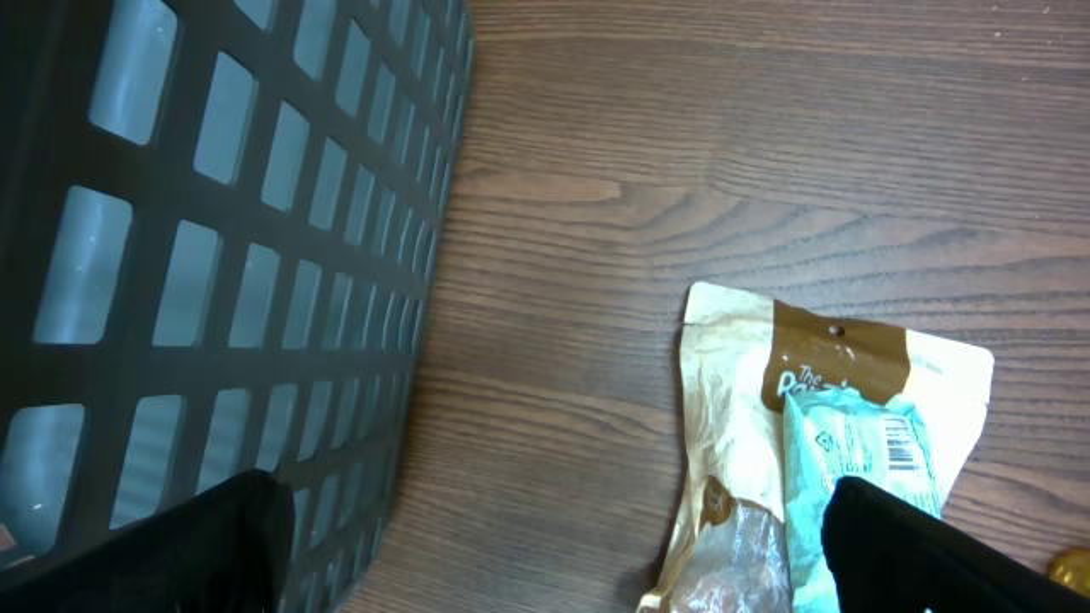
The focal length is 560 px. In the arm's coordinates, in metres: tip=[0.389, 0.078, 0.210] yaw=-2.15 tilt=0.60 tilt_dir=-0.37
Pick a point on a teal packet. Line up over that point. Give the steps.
Teal packet: at (854, 436)
Going straight down, the gripper lands at: (599, 417)
Gap right in the picture: about 0.116 m
Gap up in the picture: about -0.003 m
Picture right, in the arm's axes = (cos(yaw), sin(yaw)) = (cos(-2.15), sin(-2.15)) = (-0.547, -0.837)
Picture up, in the arm's axes = (-sin(yaw), cos(yaw)) = (0.837, -0.547)
Move = gap right * picture right + gap up * picture up = 0.116 * (-0.547, -0.837) + (-0.003) * (0.837, -0.547) = (-0.066, -0.095) m
New position = tip + move = (0.389, 0.078) + (-0.066, -0.095) = (0.323, -0.017) m
Length of the move = sqrt((-0.066)^2 + (-0.095)^2) = 0.116 m
Lined up already (within 0.02 m)? 0.116 >= 0.02, so no
